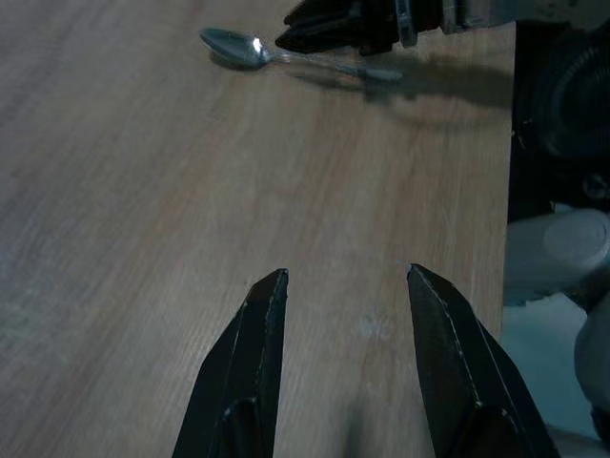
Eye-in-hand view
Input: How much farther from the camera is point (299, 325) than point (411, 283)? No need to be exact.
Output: approx. 122 millimetres
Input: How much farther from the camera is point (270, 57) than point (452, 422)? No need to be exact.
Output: approx. 260 millimetres
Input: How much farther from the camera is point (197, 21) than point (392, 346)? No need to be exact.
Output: approx. 133 millimetres
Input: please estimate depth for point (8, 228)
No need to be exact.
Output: approx. 240 millimetres
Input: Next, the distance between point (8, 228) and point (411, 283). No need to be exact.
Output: approx. 254 millimetres
